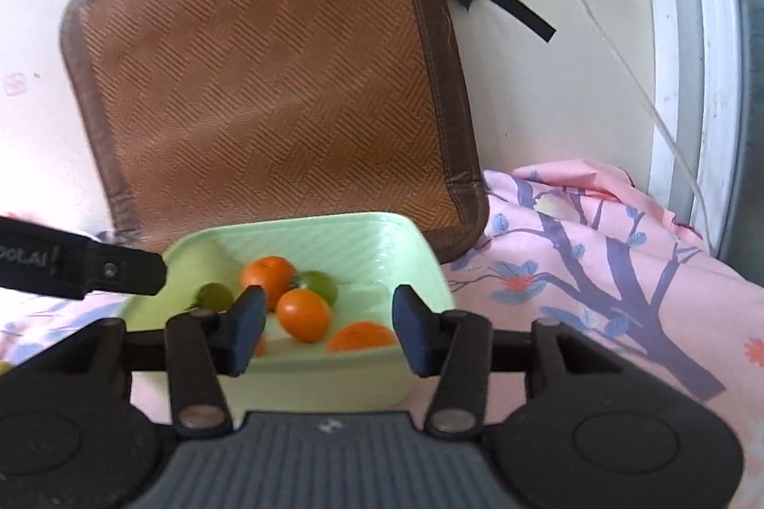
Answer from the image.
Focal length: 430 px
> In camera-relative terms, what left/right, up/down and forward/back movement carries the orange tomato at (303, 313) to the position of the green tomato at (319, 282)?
0.9 cm right, 1.4 cm up and 2.4 cm forward
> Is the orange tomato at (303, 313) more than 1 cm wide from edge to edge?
yep
